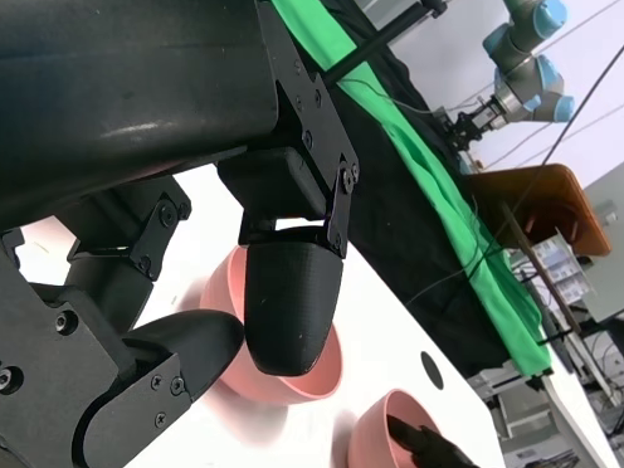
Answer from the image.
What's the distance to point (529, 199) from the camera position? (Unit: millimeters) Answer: Estimated at 1178 millimeters.
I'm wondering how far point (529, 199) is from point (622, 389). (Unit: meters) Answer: Estimated: 2.289 meters.
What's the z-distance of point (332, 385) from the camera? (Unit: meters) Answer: It's roughly 0.345 meters from the lens.
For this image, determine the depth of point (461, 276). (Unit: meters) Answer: It's 0.997 meters away.
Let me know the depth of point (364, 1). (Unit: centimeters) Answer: Point (364, 1) sits about 143.4 centimeters away.
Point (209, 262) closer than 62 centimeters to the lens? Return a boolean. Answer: True
